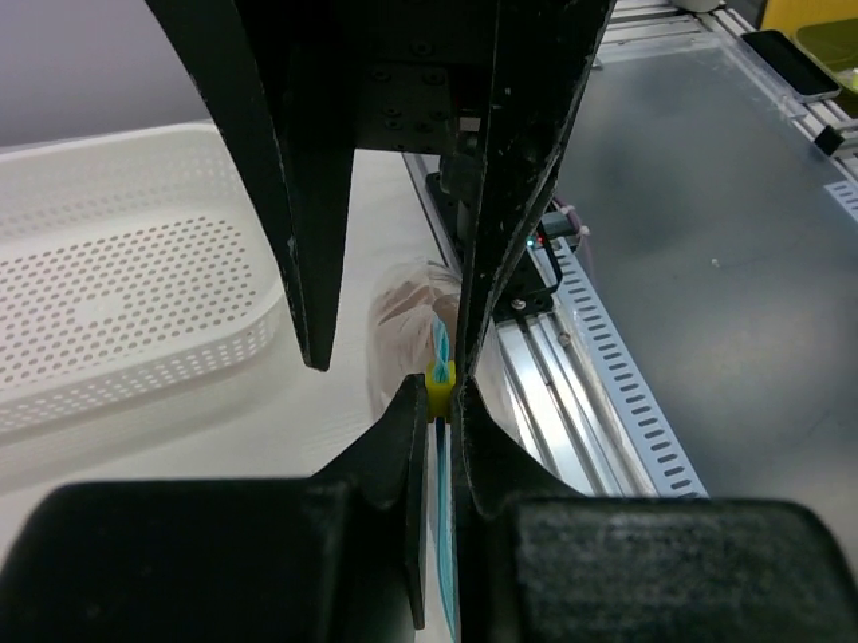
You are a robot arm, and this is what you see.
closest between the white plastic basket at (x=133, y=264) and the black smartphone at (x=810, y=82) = The white plastic basket
